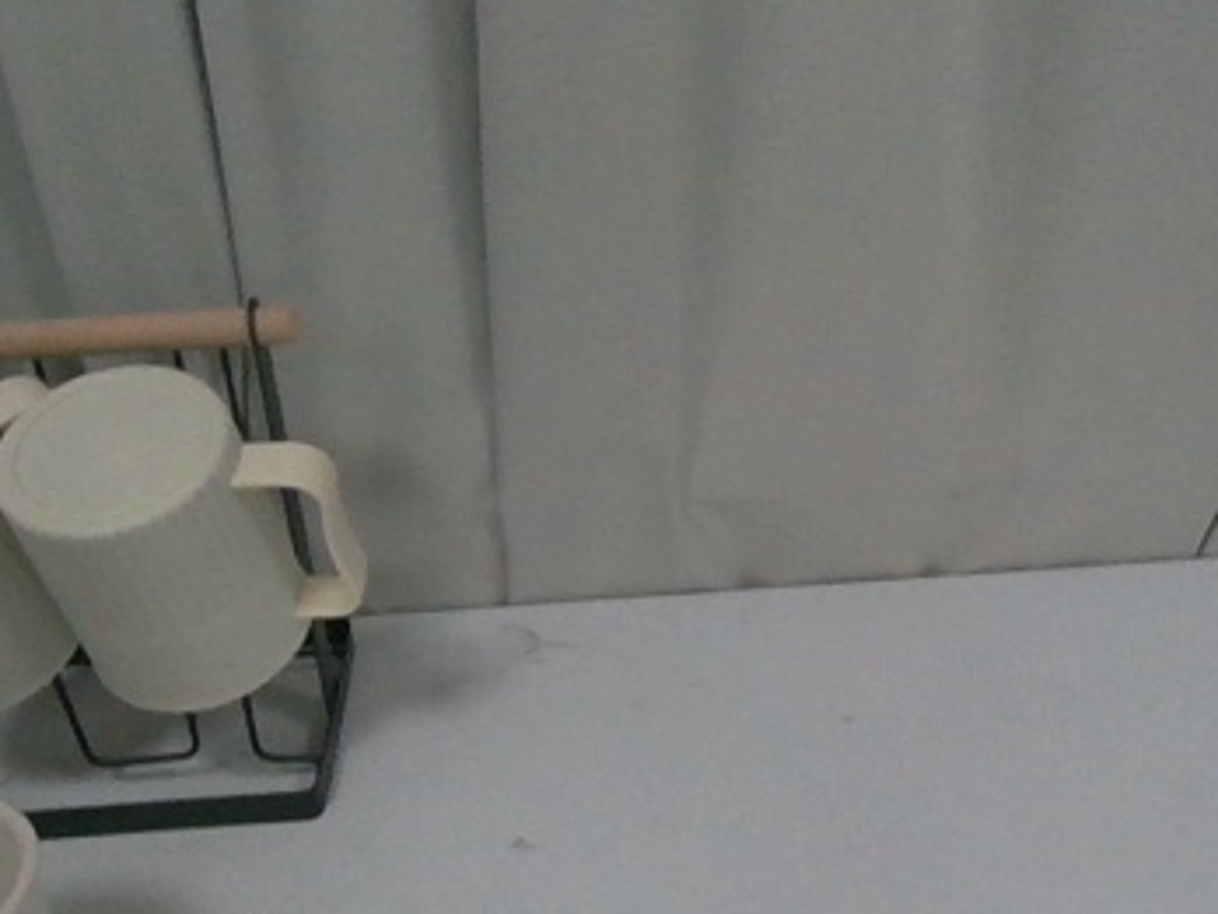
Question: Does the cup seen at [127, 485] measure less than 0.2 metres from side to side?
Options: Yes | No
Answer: Yes

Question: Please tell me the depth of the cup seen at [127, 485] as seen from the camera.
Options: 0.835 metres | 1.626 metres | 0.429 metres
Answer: 0.429 metres

